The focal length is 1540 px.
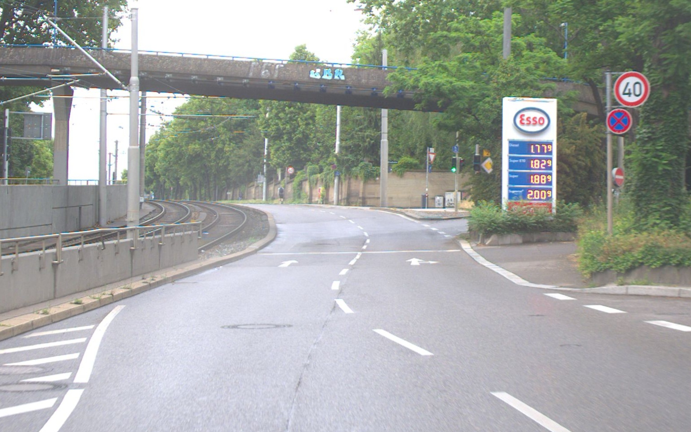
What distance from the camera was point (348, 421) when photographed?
421 inches

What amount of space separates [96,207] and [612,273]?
43.6 m

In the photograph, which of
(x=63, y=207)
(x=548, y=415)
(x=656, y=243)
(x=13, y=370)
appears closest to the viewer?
(x=548, y=415)

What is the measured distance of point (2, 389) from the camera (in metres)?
12.6

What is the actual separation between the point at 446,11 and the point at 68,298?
40879 millimetres

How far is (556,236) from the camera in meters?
49.7

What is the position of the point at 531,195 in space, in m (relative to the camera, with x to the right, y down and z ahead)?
(6.09, -0.65, 50.71)

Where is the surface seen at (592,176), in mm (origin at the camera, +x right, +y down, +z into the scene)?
(8503, -1337, 53364)

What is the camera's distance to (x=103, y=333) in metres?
18.0

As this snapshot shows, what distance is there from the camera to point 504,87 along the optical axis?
52.9m

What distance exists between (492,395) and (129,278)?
1581 cm

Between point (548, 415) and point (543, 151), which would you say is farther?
point (543, 151)

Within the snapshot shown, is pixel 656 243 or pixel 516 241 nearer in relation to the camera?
pixel 656 243

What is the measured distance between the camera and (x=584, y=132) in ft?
176

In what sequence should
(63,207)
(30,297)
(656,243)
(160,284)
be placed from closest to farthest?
(30,297)
(656,243)
(160,284)
(63,207)

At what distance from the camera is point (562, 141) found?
50.9 metres

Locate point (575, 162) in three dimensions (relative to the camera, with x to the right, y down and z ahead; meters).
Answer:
(7.81, -1.81, 52.55)

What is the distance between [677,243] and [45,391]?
14897 mm

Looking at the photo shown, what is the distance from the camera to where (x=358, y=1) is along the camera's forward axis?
63851mm

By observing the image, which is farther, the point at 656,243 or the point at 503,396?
the point at 656,243

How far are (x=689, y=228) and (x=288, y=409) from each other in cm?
1639

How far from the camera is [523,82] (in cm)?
5213

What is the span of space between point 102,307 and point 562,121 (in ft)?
103
